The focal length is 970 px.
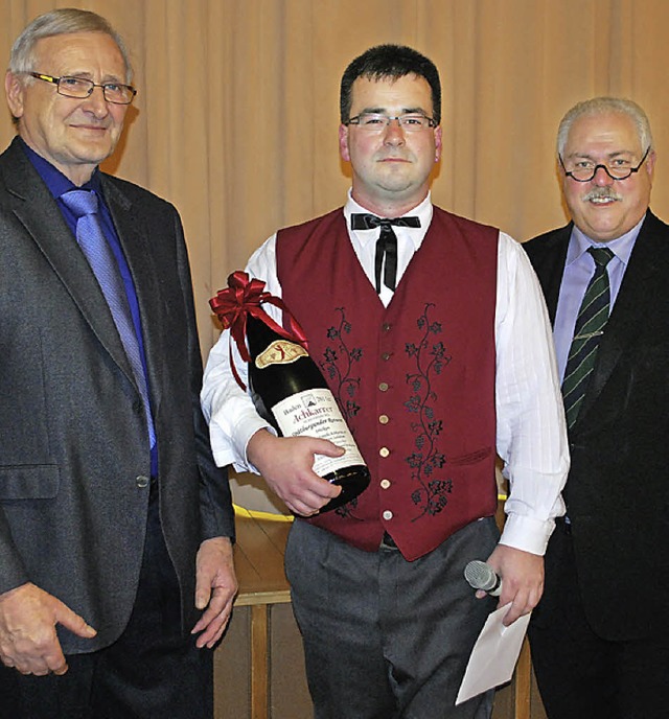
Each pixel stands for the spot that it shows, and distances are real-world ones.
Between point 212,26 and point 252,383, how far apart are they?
1.46m

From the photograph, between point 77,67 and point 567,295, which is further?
point 567,295

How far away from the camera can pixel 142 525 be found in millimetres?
1421

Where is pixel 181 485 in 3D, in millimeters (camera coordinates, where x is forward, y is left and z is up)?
(1498, 236, -194)

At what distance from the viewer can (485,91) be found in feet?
9.46

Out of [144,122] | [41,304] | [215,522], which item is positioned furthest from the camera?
[144,122]

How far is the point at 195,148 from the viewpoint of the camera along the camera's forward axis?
2633 mm

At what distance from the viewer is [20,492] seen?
134 centimetres

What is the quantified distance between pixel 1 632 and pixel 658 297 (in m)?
1.17

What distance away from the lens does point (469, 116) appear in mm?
2881

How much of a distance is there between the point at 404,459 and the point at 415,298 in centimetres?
25

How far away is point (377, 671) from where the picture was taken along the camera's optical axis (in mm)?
1493

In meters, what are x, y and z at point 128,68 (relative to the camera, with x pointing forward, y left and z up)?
(1.54, 0.33, 0.46)

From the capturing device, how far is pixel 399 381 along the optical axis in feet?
4.82

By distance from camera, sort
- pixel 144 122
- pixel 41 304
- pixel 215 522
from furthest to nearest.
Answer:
pixel 144 122 > pixel 215 522 > pixel 41 304

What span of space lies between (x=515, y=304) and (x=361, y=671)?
2.02 feet

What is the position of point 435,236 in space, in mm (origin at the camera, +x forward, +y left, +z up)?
(1553, -161, 196)

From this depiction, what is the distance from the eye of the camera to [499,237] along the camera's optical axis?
5.11ft

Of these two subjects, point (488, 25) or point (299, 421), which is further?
point (488, 25)

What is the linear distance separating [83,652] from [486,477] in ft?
2.13

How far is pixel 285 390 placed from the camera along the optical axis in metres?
1.43

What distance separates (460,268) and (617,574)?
1.94 ft

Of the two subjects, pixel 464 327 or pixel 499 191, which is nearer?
pixel 464 327
